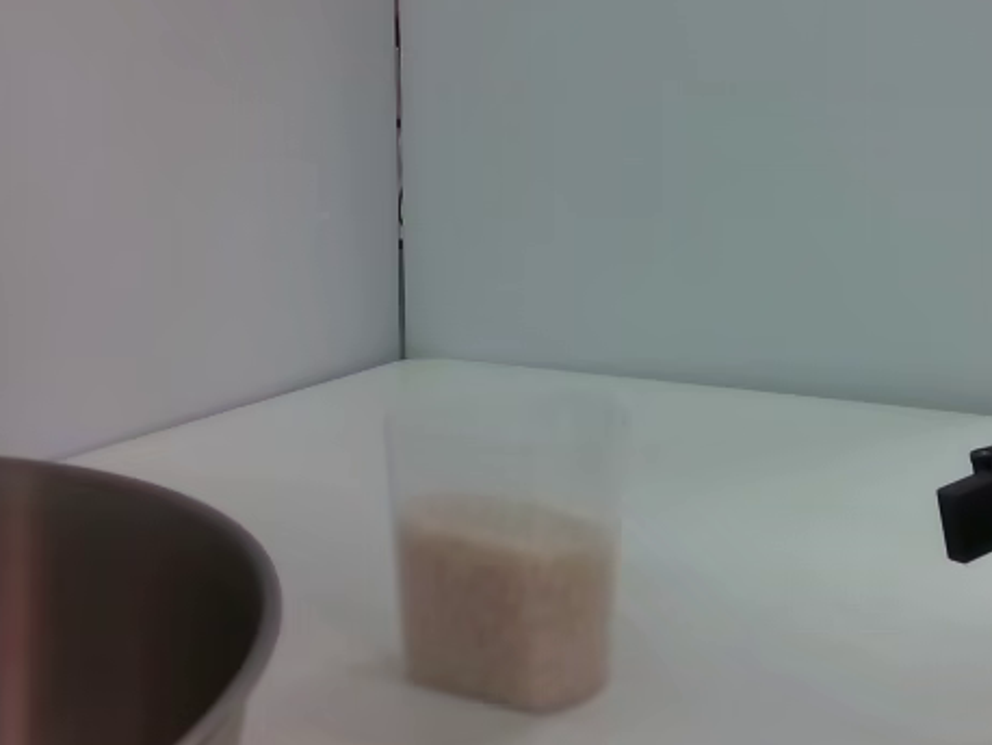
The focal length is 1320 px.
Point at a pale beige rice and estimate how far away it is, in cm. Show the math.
Location: (510, 594)
Edges: (400, 597), (610, 610)
Apparent size = √((610 - 400)² + (610 - 597)²) = 210 px
Physical size ≈ 5.9 cm
Distance from the camera = focal length × physical size / apparent size = 1320 × 5.9 / 210 = 37.1 cm
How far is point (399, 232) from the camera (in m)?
0.860
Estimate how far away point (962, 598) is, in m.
0.452
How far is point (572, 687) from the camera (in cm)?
36.7
